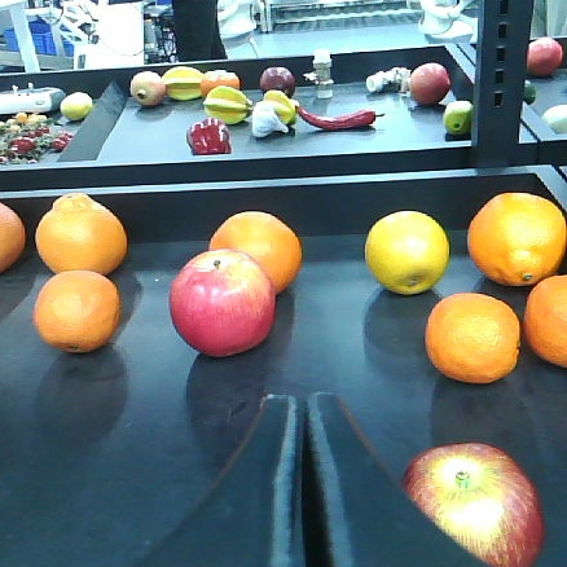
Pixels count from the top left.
Any idea how wide the lemon at pixel column 407, row 244 is?
1. 8 centimeters 2. 5 centimeters
1
What depth would a depth sensor at the camera report for the lemon at pixel column 407, row 244?
1. 63 centimeters 2. 92 centimeters 3. 43 centimeters 4. 135 centimeters
1
